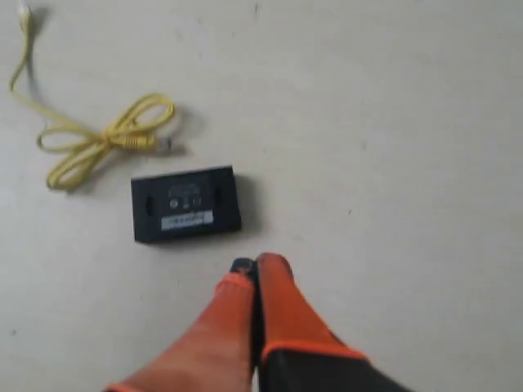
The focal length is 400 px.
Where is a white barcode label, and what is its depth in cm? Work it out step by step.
Pixel: (198, 218)
Endpoints: (161, 223), (213, 216)
Span in the image = sqrt((213 - 161)^2 + (223 - 216)^2) = 52 px
Physical span ≈ 4.0 cm
Distance = focal length * physical span / span in the image = 400 * 4.0 / 52 = 30.8 cm
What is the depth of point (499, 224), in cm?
33.4
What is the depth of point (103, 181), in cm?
34.6
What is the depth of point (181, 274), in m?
0.322
